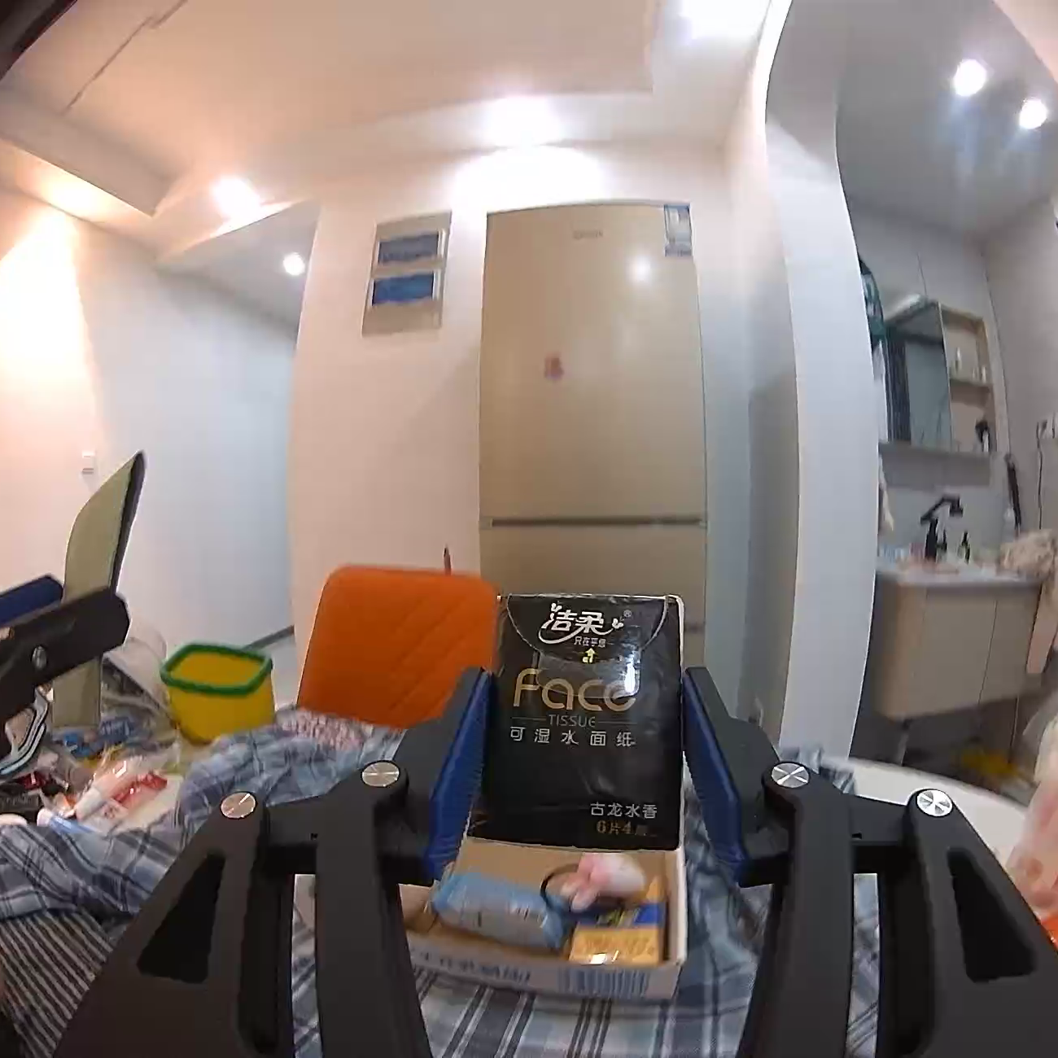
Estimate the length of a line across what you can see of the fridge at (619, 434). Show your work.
Actual size ≈ 51.0 cm
Edges: (480, 434), (704, 434)
Size in pixels = 704 − 480 = 224 px
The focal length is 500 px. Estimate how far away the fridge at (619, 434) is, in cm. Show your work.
Depth = focal length × actual size / size in pixels = 500 × 51.0 / 224 = 113.8 cm
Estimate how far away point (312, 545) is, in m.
1.68
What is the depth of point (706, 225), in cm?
151.1
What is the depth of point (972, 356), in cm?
144.6
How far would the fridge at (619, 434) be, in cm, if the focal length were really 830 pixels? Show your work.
Depth = focal length × actual size / size in pixels = 830 × 51.0 / 224 = 189.0 cm
